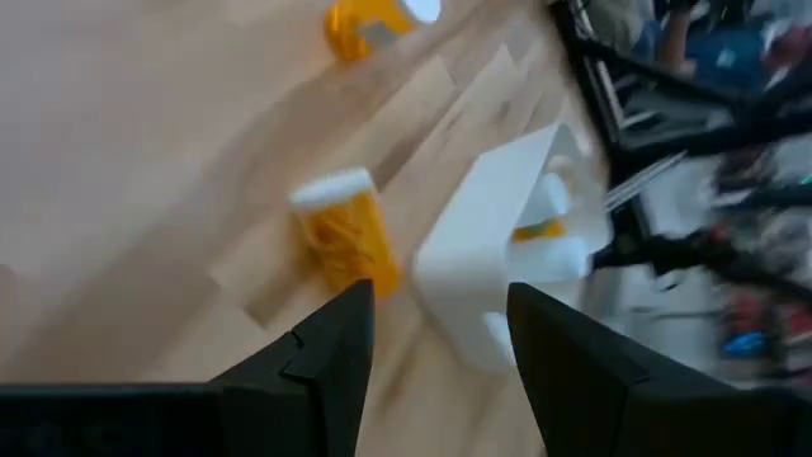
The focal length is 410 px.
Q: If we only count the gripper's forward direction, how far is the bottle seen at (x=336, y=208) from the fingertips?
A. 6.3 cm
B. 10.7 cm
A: B.
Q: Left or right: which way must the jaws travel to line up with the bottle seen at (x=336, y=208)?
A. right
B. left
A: B.
